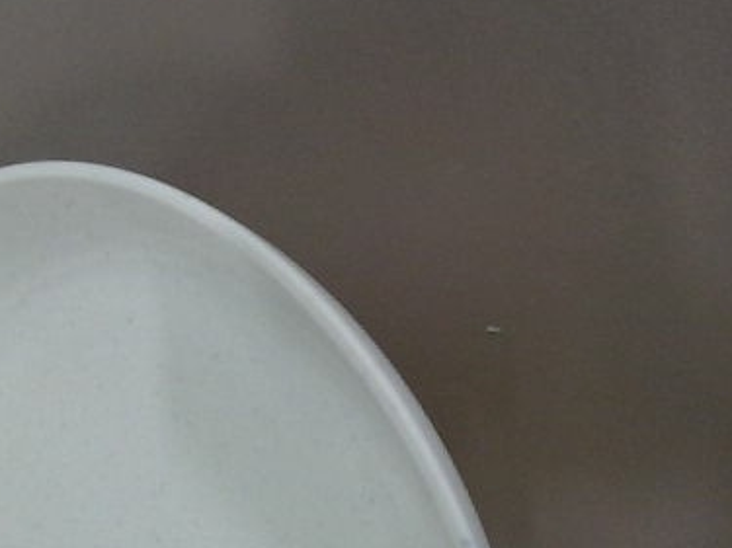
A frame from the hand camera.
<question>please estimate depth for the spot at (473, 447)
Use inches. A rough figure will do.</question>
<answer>approximately 8 inches</answer>
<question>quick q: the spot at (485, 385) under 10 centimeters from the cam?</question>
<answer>no</answer>
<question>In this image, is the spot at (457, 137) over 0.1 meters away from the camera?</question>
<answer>yes</answer>
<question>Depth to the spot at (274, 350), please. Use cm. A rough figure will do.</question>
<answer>approximately 20 centimeters</answer>
